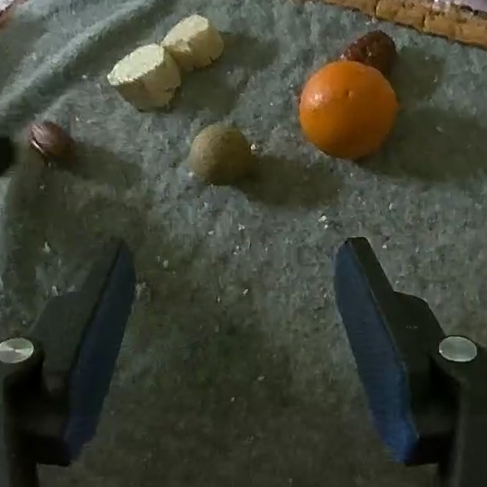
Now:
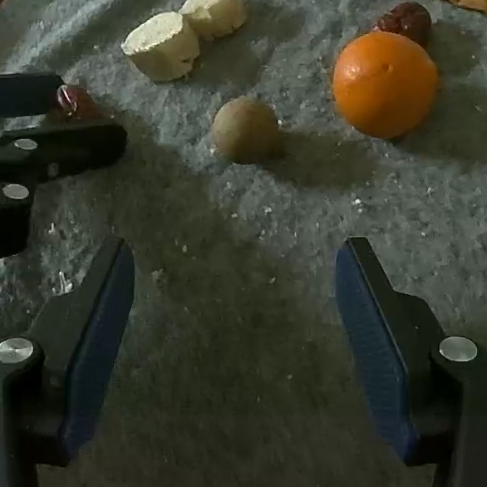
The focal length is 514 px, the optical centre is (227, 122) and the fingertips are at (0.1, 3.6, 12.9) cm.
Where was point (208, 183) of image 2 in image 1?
[187, 204]
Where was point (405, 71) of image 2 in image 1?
[365, 98]
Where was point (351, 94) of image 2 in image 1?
[315, 120]
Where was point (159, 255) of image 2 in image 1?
[143, 271]
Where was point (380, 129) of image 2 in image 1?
[344, 151]
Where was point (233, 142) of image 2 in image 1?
[209, 166]
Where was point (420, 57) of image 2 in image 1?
[380, 84]
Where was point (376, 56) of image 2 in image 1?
[338, 84]
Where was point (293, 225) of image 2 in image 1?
[265, 241]
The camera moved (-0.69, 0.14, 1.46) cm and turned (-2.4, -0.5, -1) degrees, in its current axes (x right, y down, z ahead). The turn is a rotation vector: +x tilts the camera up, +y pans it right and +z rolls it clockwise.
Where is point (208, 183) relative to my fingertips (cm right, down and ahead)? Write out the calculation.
Match in image 1: (187, 204)
Lens distortion: small
With the camera's turn undone = (187, 204) rotated by (2.4, 0.5, 1) degrees = (190, 181)
Shift in x = 190 − 208 = -18 px
Pixels from centre = 190 − 227 = -37 px
Depth = (focal length × move right − pixels from centre × move ahead) ÷ shift = (514 × (-0.69) − (-37) × 1.46) ÷ (-18) = (-354.66 − (-54.02)) ÷ (-18) = -300.64 ÷ (-18) = 16.7 cm
Right of the camera = (x − centre x) × depth ÷ focal length = (208 − 227) × 16.7 ÷ 514 = -0.6 cm
Down from the camera = (y − centre y) × depth ÷ focal length = (183 − 122) × 16.7 ÷ 514 = 2.0 cm
From the fingertips = (right, down, depth) − fingertips = (-0.6, 2.0, 16.7) − (0.1, 3.6, 12.9) = (-0.7, -1.6, 3.8) cm
If I closed now, would that point be between the fingertips? no
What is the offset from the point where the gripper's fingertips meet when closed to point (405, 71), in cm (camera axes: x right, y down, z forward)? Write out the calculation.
Match in image 1: (365, 98)
Lens distortion: too large to triangulate
Depth ≈ 14.7 cm
Right of the camera ≈ 5.3 cm
Down from the camera ≈ -1.5 cm
From the fingertips = (right, down, depth) − fingertips = (5.3, -1.5, 14.7) − (0.1, 3.6, 12.9) = (5.2, -5.1, 1.8) cm
If I closed now, would that point be between the fingertips? no
